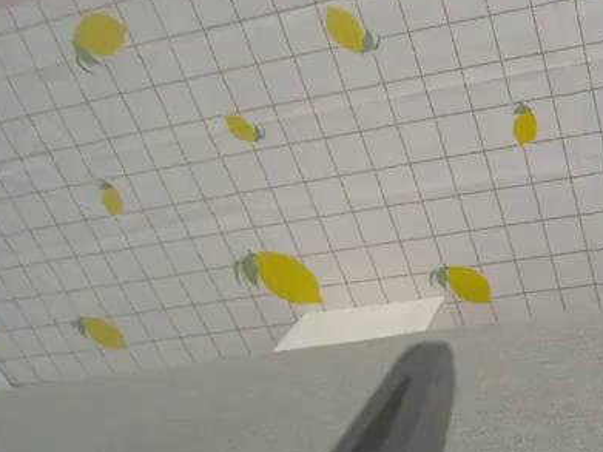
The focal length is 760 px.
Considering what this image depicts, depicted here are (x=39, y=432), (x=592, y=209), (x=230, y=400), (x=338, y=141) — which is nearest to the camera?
(x=230, y=400)

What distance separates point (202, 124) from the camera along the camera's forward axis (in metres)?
0.99

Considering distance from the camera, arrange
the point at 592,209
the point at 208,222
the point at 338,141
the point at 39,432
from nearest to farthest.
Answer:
1. the point at 39,432
2. the point at 592,209
3. the point at 338,141
4. the point at 208,222

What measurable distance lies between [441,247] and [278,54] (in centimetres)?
28.0

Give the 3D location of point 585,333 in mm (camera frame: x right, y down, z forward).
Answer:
(147, 57, 387)

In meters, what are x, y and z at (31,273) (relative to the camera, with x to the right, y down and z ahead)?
(-0.354, 0.071, 1.218)

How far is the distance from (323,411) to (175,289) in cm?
72.9

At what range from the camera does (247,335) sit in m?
1.11

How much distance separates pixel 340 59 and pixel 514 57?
0.19 meters

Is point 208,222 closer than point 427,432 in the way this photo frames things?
No

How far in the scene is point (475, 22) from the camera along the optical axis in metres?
0.79

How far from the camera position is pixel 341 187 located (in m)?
0.95

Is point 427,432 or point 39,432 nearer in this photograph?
point 427,432

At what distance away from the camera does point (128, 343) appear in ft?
3.96

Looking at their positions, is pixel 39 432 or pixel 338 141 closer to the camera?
pixel 39 432

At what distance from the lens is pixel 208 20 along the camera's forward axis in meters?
0.93

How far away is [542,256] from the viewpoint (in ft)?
2.84

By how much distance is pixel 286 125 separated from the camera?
94.2 cm

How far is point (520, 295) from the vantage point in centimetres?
90.0

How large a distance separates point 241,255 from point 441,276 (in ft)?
0.87

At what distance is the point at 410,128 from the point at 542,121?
151mm

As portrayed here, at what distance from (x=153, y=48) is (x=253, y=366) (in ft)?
1.86

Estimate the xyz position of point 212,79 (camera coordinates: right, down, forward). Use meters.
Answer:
(-0.093, -0.163, 0.960)
